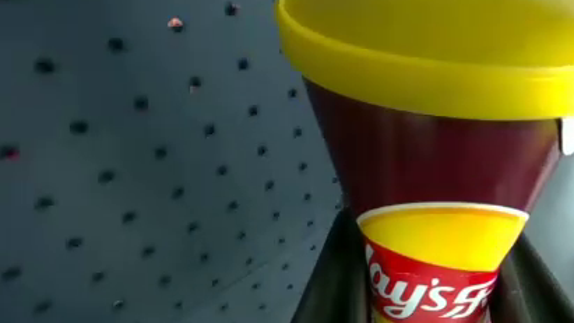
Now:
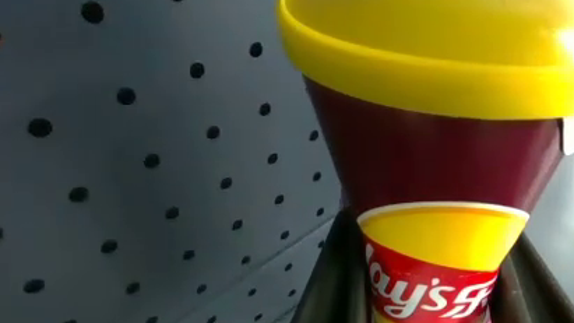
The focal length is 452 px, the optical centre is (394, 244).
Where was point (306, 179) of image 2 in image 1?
hidden
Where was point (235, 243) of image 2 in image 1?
[304, 214]
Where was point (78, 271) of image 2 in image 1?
[209, 227]
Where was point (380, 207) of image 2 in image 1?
on the gripper
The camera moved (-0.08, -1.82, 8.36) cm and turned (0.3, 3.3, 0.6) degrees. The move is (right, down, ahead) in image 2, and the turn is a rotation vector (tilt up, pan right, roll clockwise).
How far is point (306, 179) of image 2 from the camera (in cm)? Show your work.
Match in image 1: hidden, so can't triangulate
Depth ≈ 23.7 cm
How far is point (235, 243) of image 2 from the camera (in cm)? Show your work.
Match in image 1: (304, 214)
Lens distortion: small
Without the rotation = (304, 214) rotated by (-0.3, -3.3, -0.6) degrees = (276, 217)
Shift in x = 276 − 235 = 41 px
Pixels from centre = 276 − 394 = -118 px
Depth = (focal length × move right − pixels from centre × move ahead) ÷ shift = (452 × (-0.08) − (-118) × 8.36) ÷ 41 = (-36.16 − (-986.48)) ÷ 41 = 950.32 ÷ 41 = 23.2 cm
